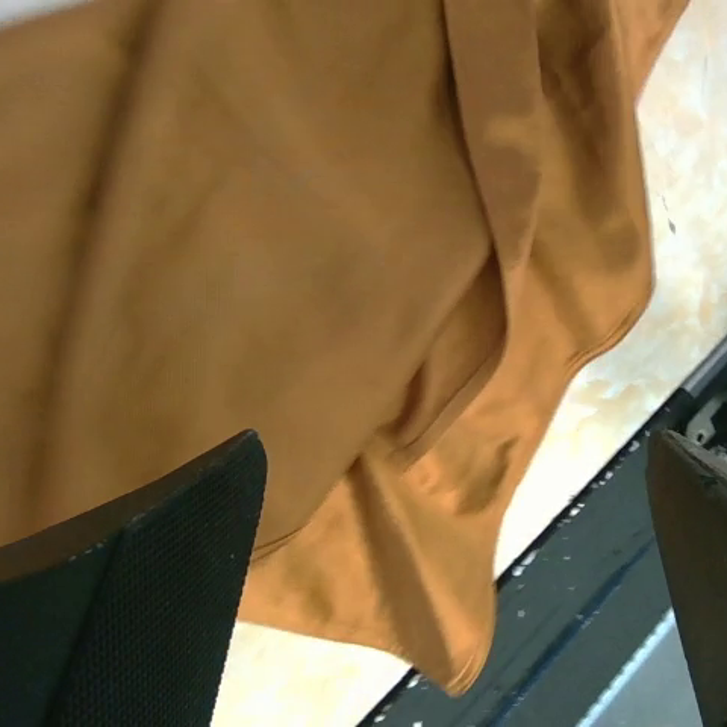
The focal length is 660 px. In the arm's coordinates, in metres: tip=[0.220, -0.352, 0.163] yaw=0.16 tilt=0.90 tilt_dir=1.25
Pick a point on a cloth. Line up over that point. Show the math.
Cloth: pixel (158, 203)
Going straight down, the gripper lands at: (285, 381)
Gap right in the image ≈ -0.047 m
Gap up in the image ≈ 0.068 m
Image right, in the arm's axes = (cos(yaw), sin(yaw)) = (cos(0.16), sin(0.16)) = (0.987, 0.159)
Image up, in the arm's axes = (-sin(yaw), cos(yaw)) = (-0.159, 0.987)
Move = gap right · image right + gap up · image up = -0.047 · (0.987, 0.159) + 0.068 · (-0.159, 0.987) = (-0.057, 0.060) m
New position = tip + move = (0.220, -0.352) + (-0.057, 0.060) = (0.163, -0.292) m
Length of the move = √((-0.057)² + 0.060²) = 0.083 m
Lined up before the move (within 0.02 m)? 0.083 ≥ 0.02, so no
